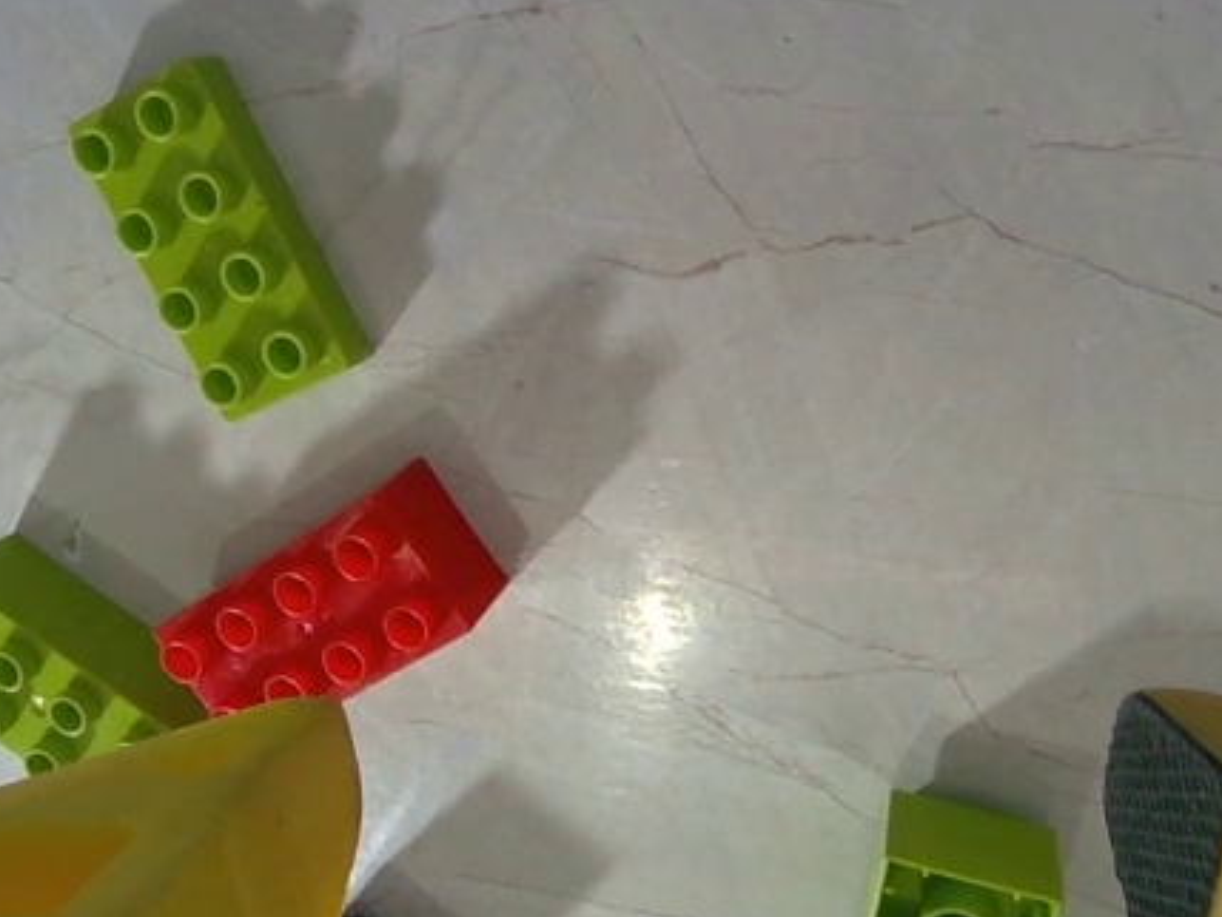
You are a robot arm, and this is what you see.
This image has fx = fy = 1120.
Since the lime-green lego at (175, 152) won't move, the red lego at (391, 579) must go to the left in the image to meet it.
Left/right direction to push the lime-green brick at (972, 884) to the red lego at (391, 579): left.
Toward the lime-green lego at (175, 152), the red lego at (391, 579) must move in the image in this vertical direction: up.
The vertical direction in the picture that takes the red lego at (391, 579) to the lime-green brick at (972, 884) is down.
